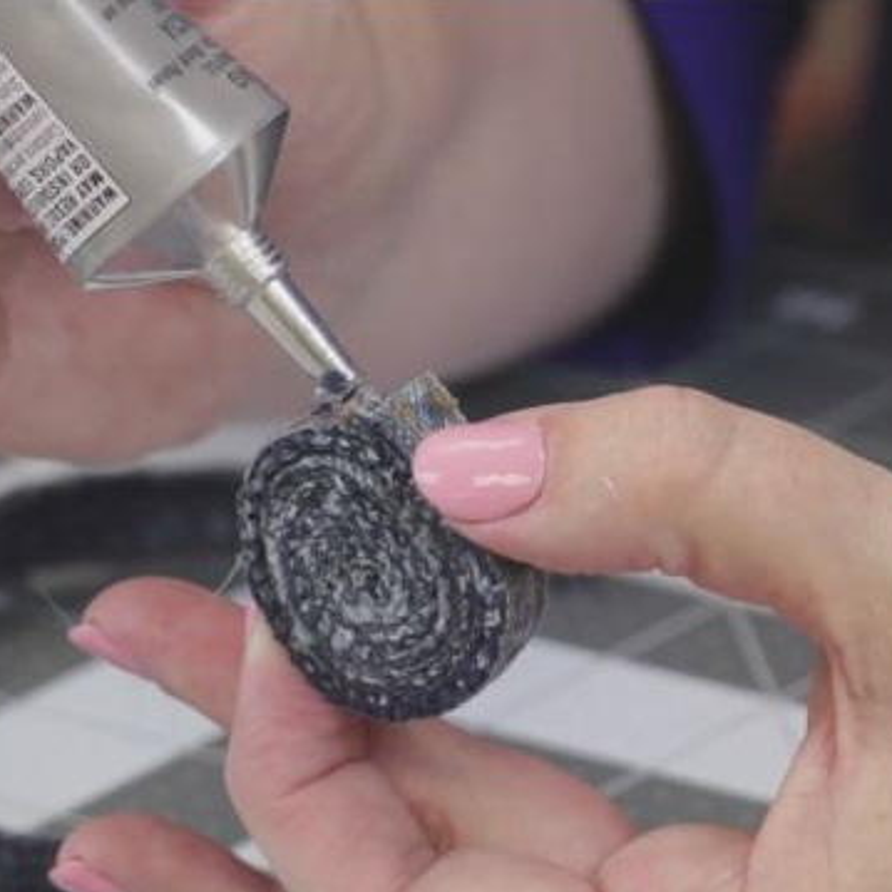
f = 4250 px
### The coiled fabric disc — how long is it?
Approximately 34 millimeters.

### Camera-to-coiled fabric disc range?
Approximately 447 millimeters.

